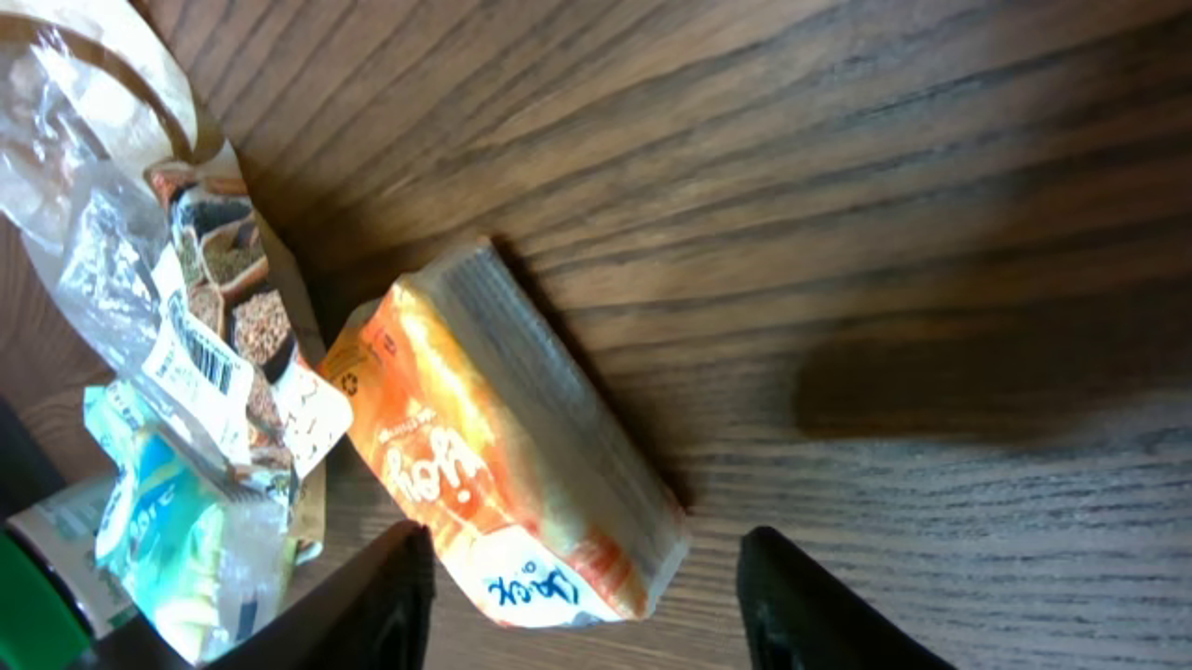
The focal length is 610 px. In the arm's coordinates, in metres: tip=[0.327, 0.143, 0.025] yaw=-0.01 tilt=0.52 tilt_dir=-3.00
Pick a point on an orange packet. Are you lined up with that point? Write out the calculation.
Orange packet: pixel (490, 440)
Spot straight below the gripper: (675, 434)
Error right in the picture: about -0.023 m
Error up in the picture: about 0.009 m
Picture right, in the arm's axes = (cos(yaw), sin(yaw)) = (cos(-0.01), sin(-0.01)) = (1.000, -0.010)
Picture up, in the arm's axes = (-sin(yaw), cos(yaw)) = (0.010, 1.000)
Move = error right * picture right + error up * picture up = -0.023 * (1.000, -0.010) + 0.009 * (0.010, 1.000) = (-0.023, 0.009) m
New position = tip + move = (0.327, 0.143) + (-0.023, 0.009) = (0.304, 0.152) m
Length of the move = sqrt((-0.023)^2 + 0.009^2) = 0.025 m
Lined up (within 0.02 m)? 0.025 >= 0.02, so no
